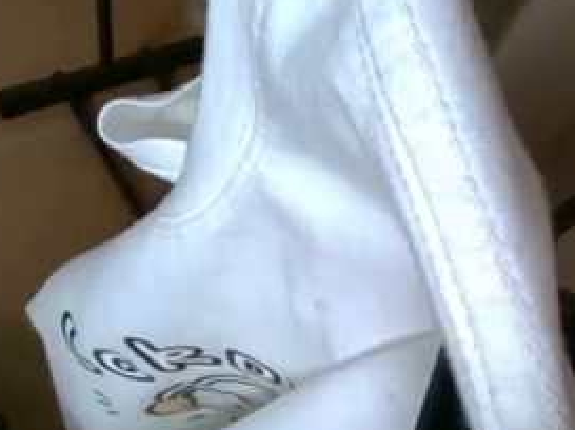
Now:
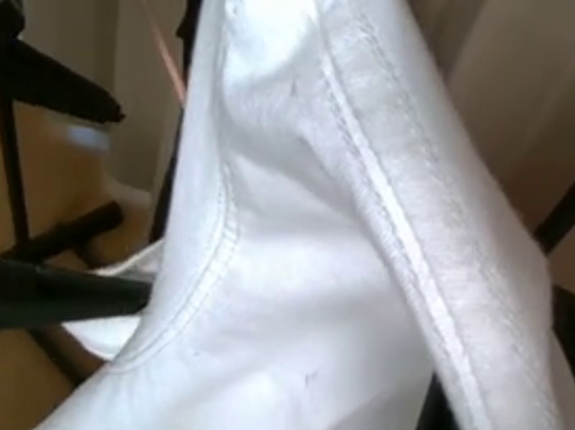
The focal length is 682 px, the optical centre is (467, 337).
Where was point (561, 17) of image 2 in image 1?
out of view
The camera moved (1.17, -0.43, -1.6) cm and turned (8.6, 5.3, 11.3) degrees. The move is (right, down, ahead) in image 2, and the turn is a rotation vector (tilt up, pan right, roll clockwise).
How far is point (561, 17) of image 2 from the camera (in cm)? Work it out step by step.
Match in image 1: out of view, so can't triangulate
Depth by eye ~ 65.1 cm
